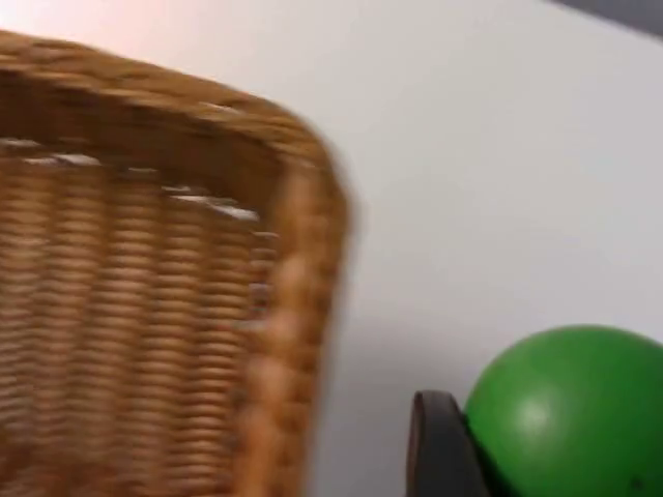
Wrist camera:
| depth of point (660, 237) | 0.358 m |
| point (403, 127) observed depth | 0.386 m |
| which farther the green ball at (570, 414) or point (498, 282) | Point (498, 282) |
